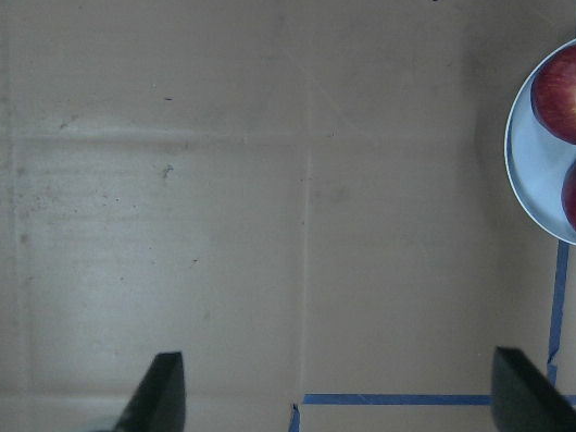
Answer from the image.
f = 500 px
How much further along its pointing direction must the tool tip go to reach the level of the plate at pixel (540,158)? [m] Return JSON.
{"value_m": 0.278}
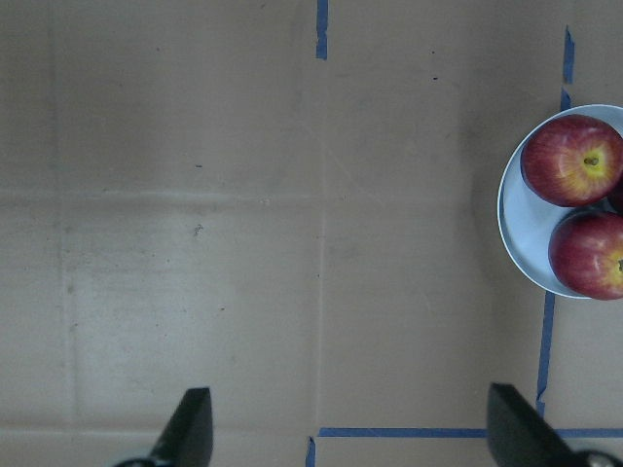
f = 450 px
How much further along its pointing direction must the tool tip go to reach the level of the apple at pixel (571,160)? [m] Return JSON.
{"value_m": 0.218}
